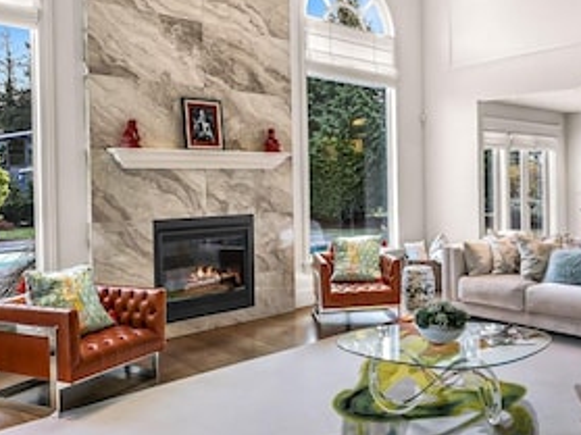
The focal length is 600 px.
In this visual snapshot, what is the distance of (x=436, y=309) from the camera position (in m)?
3.57

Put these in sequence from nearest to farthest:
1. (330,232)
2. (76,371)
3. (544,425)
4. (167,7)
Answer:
(544,425) < (76,371) < (167,7) < (330,232)

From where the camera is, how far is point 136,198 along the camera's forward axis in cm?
551

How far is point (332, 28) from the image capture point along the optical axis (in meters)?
7.05

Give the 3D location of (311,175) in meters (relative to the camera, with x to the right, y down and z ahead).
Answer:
(0.28, -0.49, 6.98)

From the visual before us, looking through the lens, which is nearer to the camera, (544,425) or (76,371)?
(544,425)

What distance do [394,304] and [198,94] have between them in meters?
2.74

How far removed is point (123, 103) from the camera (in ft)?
17.8

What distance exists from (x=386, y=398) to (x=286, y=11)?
435 centimetres

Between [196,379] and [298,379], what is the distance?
73 centimetres

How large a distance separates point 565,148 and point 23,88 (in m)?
7.88

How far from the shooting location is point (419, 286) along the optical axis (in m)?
6.48

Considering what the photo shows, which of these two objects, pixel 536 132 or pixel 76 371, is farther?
pixel 536 132

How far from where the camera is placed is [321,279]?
5562 mm

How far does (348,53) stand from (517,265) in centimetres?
331

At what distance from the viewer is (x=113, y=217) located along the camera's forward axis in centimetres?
539

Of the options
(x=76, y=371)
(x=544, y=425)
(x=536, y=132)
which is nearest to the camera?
(x=544, y=425)

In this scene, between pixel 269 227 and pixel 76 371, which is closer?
pixel 76 371

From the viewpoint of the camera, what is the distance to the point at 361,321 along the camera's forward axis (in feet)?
19.2

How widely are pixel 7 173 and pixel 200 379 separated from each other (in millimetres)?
2246

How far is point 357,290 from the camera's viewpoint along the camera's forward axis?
18.1 feet

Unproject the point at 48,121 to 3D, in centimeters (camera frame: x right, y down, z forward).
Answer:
(-189, -79, 510)

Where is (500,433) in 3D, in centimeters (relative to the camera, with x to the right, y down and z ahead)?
(116, 117, 321)
